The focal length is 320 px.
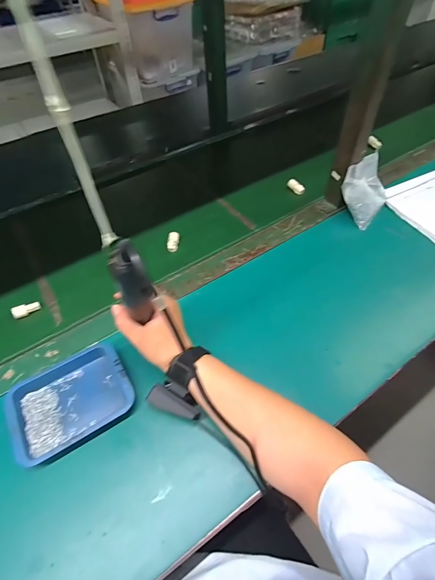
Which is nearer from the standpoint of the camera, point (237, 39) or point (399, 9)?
point (399, 9)

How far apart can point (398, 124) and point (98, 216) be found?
1.18 m

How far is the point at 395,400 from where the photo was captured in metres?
1.28

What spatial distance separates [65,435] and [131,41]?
2.20 metres

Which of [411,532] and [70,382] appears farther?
[70,382]

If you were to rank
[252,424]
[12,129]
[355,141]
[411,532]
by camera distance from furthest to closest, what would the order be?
1. [12,129]
2. [355,141]
3. [252,424]
4. [411,532]

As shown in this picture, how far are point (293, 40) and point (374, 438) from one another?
255.1 centimetres

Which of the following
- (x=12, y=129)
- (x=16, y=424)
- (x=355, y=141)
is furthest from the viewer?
(x=12, y=129)

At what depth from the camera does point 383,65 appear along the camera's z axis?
1.591 ft

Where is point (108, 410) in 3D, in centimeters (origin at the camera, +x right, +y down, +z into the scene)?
(-15.3, 16.9, 44.5)

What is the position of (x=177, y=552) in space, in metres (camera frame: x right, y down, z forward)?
(-0.045, 0.295, 0.356)

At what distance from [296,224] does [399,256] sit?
0.21m

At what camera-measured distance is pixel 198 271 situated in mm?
598

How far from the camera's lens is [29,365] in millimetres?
487

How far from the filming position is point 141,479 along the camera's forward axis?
395 mm

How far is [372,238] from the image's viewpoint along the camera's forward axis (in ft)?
2.15

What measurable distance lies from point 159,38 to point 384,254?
2.05 m

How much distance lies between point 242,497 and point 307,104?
0.99 metres

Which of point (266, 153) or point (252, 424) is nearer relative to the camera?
point (252, 424)

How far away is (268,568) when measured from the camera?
0.39 meters

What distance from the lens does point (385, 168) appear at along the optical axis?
806 mm

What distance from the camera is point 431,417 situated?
1.20 metres

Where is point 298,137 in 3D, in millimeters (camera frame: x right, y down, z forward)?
(260, -485, 1012)
